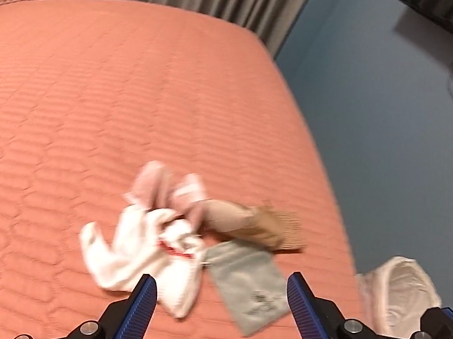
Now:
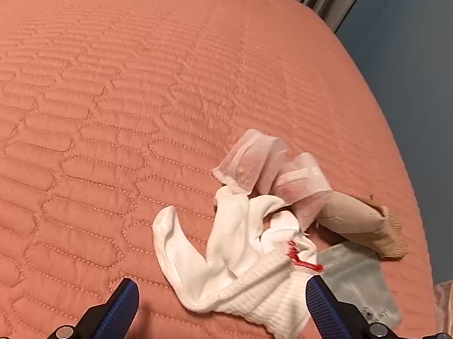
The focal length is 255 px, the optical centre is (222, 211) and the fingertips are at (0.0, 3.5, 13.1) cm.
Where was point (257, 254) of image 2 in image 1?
[151, 250]
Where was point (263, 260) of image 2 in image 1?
[154, 254]
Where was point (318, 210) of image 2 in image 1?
[199, 215]
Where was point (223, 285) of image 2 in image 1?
[126, 271]
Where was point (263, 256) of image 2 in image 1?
[151, 251]
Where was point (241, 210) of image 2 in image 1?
[136, 220]
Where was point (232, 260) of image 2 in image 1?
[131, 255]
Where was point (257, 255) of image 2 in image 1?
[150, 251]
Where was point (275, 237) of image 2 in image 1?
[165, 238]
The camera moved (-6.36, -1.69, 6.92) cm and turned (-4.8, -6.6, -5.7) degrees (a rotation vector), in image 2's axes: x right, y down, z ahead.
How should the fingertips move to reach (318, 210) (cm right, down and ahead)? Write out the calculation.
In image 1: (199, 215)
Lens distortion: small
With the camera's turn undone = (199, 215) rotated by (4.8, 6.6, 5.7) degrees = (229, 193)
Shift in x = 229 − 318 = -89 px
Pixels from centre = 229 − 222 = 7 px
Depth = (focal length × move right − pixels from centre × move ahead) / shift = (255 × (-6.36) − 7 × 6.92) / (-89) = (-1621.8 − 48.44) / (-89) = -1670.24 / (-89) = 18.8 cm
Right of the camera ≈ 7.4 cm
Down from the camera ≈ -0.1 cm
From the fingertips = (right, down, depth) − fingertips = (7.4, -0.1, 18.8) − (0.0, 3.5, 13.1) = (7.4, -3.6, 5.7) cm
Between the fingers? no
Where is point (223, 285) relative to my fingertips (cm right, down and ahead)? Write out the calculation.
In image 1: (126, 271)
Lens distortion: too large to triangulate
Depth by eye ≈ 14.2 cm
Right of the camera = (x − centre x) × depth / focal length = (223 − 222) × 14.2 / 255 = 0.1 cm
Down from the camera = (y − centre y) × depth / focal length = (285 − 211) × 14.2 / 255 = 4.1 cm
From the fingertips = (right, down, depth) − fingertips = (0.1, 4.1, 14.2) − (0.0, 3.5, 13.1) = (0.1, 0.6, 1.1) cm
Between the fingers? maybe
